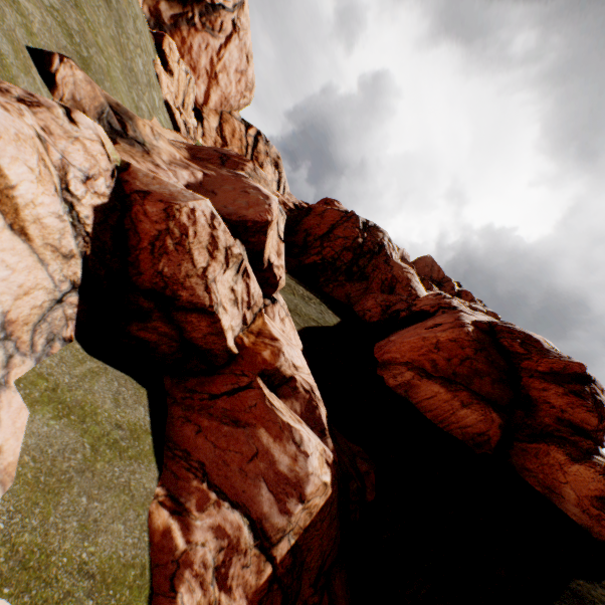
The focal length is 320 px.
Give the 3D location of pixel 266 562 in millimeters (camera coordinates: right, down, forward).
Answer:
(-892, 6508, 7964)

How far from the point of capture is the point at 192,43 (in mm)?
44286

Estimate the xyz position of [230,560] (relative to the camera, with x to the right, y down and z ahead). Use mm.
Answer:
(-1692, 6076, 7486)

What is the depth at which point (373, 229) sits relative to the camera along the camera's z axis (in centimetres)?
3954

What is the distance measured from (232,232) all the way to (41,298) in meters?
6.87

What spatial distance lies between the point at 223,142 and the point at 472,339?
5000 centimetres

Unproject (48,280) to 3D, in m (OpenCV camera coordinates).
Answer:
(-5.85, -0.50, 7.37)

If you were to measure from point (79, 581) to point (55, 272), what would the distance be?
625 cm

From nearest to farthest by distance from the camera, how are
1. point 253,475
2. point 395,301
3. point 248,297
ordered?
point 253,475
point 248,297
point 395,301

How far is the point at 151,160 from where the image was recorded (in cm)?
1244

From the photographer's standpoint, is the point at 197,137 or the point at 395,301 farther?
the point at 197,137

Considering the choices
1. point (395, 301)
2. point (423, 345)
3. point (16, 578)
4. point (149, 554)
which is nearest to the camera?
point (16, 578)

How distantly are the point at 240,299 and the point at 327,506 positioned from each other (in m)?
7.50

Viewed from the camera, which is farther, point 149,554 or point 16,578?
point 149,554

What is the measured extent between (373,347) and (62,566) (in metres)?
22.5

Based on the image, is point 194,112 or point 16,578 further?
point 194,112

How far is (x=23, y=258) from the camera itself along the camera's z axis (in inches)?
264

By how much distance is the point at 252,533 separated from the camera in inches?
317

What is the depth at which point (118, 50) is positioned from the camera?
59.0ft

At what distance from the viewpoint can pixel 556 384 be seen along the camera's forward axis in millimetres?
18153

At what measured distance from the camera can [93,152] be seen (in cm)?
893

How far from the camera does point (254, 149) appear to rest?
58060 mm

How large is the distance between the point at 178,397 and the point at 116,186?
21.9 ft
